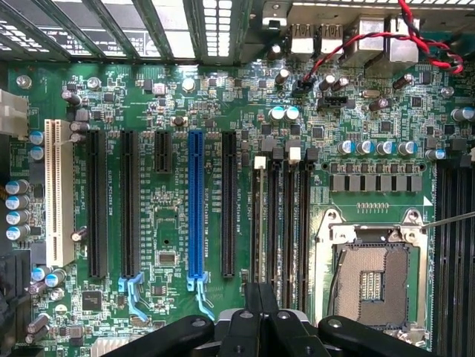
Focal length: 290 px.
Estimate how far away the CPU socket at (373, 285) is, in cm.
20.1
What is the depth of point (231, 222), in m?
0.184
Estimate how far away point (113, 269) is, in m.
0.186
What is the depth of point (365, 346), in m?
0.080
